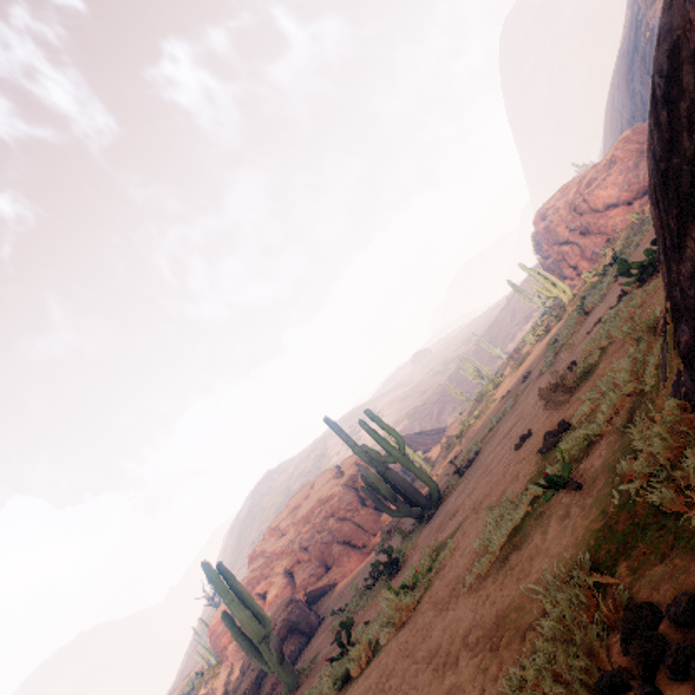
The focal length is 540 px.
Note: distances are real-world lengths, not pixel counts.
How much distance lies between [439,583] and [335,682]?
256cm

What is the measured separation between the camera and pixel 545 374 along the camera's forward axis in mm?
15072

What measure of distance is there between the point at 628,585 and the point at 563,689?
652 mm

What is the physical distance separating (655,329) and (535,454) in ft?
9.90

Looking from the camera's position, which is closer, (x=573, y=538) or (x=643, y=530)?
(x=643, y=530)

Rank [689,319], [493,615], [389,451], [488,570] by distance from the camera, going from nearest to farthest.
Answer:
[689,319] → [493,615] → [488,570] → [389,451]

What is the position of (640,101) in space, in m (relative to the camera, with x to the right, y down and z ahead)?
(30.70, -26.30, 56.54)

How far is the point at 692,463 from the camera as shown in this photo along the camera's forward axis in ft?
10.4

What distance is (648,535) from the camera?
3.42m

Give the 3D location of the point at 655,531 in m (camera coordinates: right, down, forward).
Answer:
(1.73, 1.00, 3.40)

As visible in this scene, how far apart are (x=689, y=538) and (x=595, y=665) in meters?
0.78

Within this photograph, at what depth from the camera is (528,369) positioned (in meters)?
20.9

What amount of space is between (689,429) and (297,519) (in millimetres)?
26490

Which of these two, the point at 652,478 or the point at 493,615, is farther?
the point at 493,615

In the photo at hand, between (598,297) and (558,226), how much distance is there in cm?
2121

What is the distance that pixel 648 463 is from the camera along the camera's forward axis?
3992 millimetres

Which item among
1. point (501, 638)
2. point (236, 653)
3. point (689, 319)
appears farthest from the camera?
point (236, 653)

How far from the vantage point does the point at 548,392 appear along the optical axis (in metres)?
9.40

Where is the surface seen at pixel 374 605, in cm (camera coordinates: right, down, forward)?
(50, 546, 1261)

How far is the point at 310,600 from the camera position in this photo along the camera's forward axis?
2453 centimetres

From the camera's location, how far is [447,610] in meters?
6.50

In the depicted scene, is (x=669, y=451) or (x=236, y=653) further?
(x=236, y=653)

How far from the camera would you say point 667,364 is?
4.46 meters
